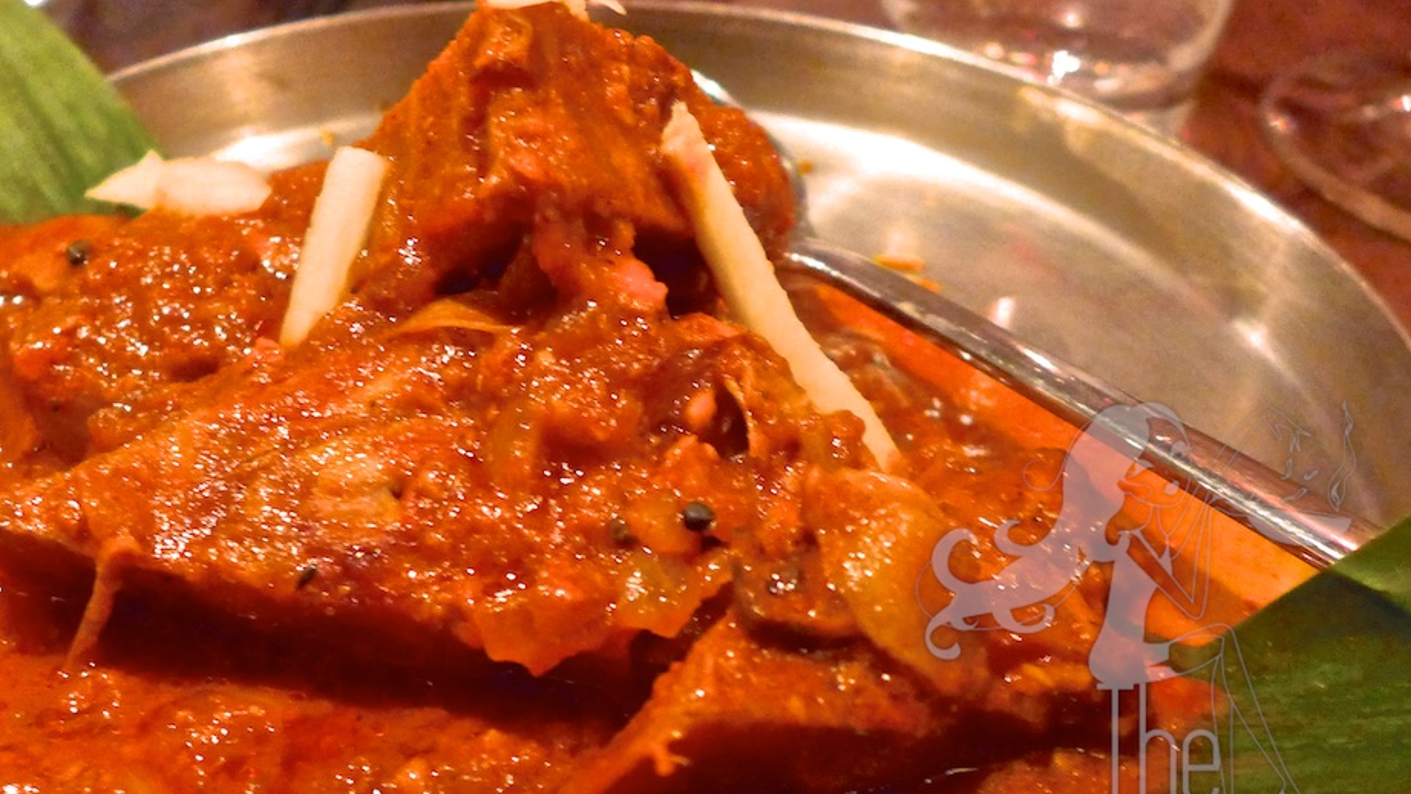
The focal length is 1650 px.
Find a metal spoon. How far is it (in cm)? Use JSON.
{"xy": [1068, 388], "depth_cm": 19.0}
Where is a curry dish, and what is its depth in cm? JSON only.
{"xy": [452, 601], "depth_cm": 15.2}
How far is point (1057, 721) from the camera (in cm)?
15.1
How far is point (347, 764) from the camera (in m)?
0.155
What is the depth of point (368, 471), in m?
0.157
